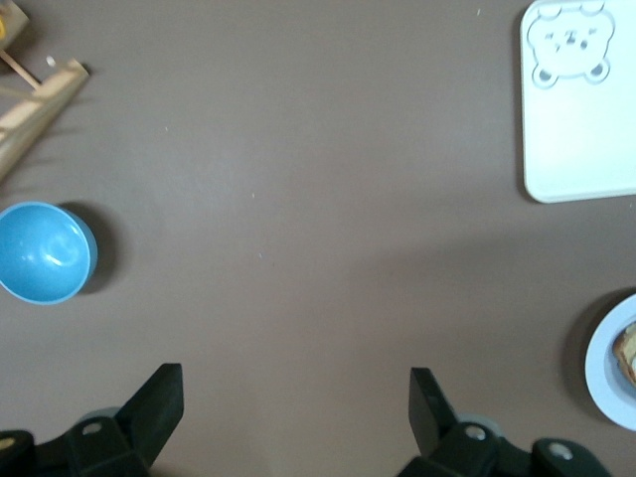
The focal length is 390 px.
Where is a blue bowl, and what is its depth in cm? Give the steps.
Pixel: (47, 243)
Opposite edges: (48, 204), (48, 303)
Size in the image = 303 - 204 = 99 px
True size: about 13.5 cm
Distance from the camera = focal length * true size / size in the image = 390 * 13.5 / 99 = 53.2 cm
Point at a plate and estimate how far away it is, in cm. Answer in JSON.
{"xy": [612, 393], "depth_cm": 55.8}
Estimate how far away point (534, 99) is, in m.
0.521
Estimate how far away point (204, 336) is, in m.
0.568
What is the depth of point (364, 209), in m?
0.543
